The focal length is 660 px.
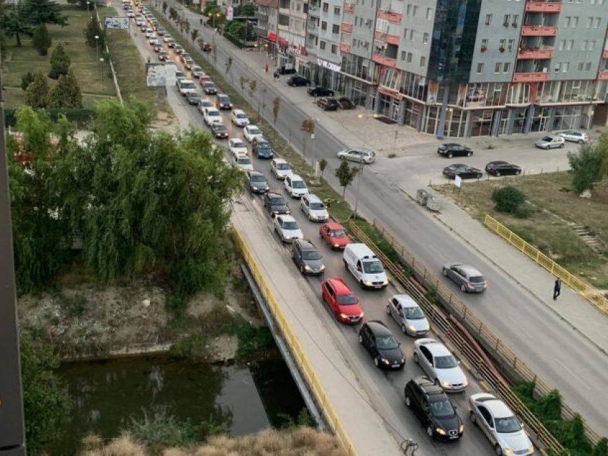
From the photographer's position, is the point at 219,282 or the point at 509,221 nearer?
the point at 219,282

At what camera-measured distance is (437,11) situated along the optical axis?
215ft

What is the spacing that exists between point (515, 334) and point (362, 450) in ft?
44.8

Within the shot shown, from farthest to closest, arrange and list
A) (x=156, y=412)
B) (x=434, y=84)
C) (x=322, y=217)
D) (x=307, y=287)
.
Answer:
(x=434, y=84), (x=322, y=217), (x=307, y=287), (x=156, y=412)

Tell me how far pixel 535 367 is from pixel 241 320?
48.8 ft

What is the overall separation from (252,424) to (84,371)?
9076 mm

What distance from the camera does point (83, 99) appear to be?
2884 inches

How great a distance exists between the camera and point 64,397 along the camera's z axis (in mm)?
23781

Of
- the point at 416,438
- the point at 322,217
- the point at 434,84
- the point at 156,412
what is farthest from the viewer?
the point at 434,84

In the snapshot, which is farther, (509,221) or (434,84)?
(434,84)

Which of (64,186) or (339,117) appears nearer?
(64,186)

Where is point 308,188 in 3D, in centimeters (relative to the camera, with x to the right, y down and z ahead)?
(37, -310, 5237)

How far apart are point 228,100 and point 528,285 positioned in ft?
146

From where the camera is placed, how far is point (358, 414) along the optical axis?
25422 millimetres

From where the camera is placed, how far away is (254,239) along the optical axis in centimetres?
4097

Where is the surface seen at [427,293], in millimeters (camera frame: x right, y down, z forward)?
(6857, 3637, 36656)

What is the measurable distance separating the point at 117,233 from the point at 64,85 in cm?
3844

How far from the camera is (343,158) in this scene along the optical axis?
60.0 m

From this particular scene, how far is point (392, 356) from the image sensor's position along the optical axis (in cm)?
2866

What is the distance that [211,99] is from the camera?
257ft

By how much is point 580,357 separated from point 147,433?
2074 cm

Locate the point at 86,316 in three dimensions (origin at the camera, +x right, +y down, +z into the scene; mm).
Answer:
(-11179, 4549, 33969)

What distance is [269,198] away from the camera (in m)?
45.3
